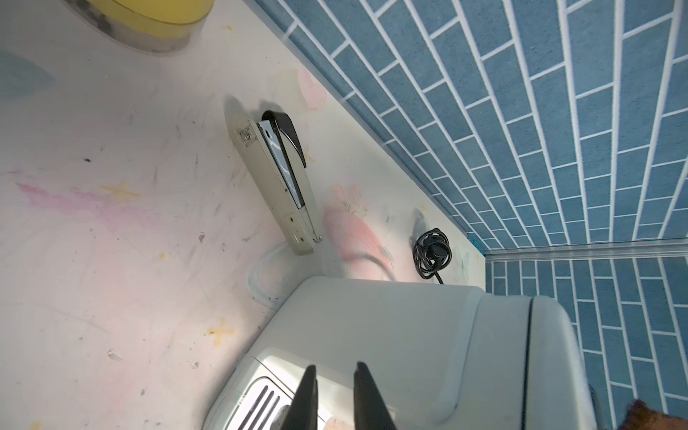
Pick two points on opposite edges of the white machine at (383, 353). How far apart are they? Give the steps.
Actual span ≈ 24.8 cm
Opposite edges: (247, 353), (579, 353)
Span in the image = 579 - 247 = 332 px
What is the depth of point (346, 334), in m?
0.19
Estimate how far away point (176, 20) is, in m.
0.18
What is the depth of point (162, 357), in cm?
19.4
